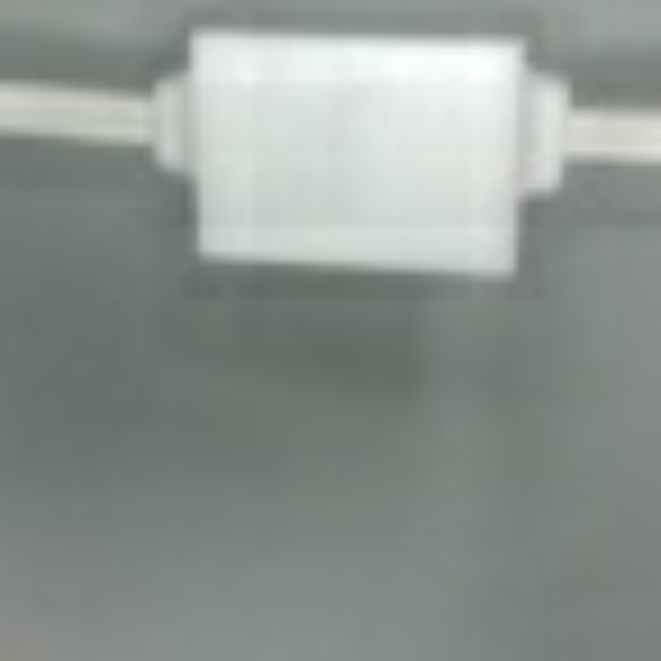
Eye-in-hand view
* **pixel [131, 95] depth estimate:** 201 millimeters.
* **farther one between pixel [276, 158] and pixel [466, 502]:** Pixel [466, 502].
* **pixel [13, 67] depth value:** 206 millimeters.
